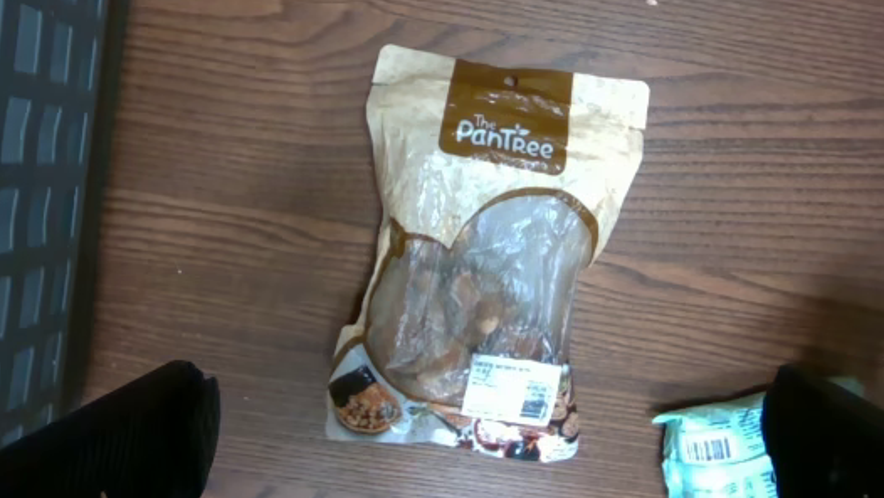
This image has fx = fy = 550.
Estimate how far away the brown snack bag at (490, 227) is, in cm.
31.3
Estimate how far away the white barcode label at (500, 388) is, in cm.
30.3
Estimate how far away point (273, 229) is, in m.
0.321
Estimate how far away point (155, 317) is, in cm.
31.8
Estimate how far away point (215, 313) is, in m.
0.320
